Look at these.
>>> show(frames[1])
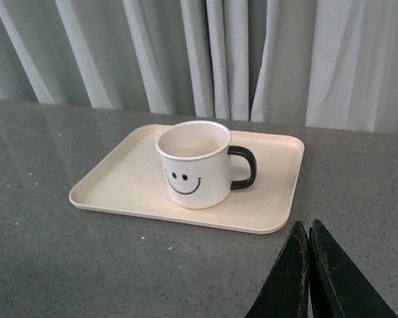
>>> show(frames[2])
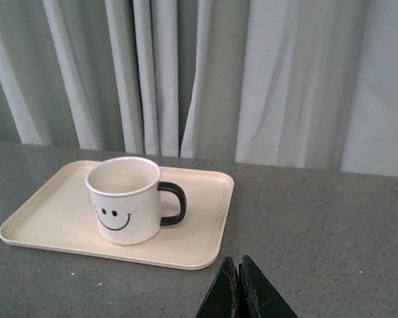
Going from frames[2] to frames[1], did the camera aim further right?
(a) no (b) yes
(a) no
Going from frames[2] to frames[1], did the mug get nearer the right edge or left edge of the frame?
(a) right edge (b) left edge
(a) right edge
